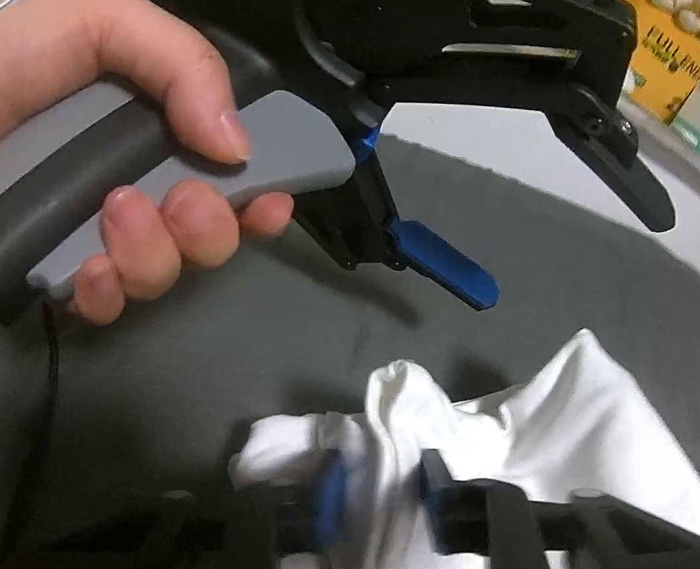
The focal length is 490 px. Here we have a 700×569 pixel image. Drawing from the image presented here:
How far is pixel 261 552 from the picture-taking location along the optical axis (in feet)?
0.221

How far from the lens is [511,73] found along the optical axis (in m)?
0.125

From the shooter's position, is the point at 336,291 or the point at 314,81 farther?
the point at 336,291

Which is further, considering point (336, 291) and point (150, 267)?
point (336, 291)

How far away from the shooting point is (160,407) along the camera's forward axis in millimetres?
182

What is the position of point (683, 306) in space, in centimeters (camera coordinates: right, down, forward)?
(40.3, 1.6, 49.9)

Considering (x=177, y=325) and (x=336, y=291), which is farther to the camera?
(x=336, y=291)

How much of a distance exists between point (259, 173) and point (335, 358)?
125mm

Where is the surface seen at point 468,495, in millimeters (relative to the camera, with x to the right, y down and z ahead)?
(25, 45, 96)

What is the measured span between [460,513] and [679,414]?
0.346 m

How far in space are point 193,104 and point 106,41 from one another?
0.033 meters

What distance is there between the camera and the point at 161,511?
0.077m

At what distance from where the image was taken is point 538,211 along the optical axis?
499 millimetres

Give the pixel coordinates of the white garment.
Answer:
(573, 417)

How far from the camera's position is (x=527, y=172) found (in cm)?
54.2

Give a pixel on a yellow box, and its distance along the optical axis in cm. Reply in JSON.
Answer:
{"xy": [672, 68], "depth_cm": 81.7}

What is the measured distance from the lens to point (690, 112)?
85.6 cm

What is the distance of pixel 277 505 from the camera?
0.085 meters

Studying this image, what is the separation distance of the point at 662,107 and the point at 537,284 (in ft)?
2.745
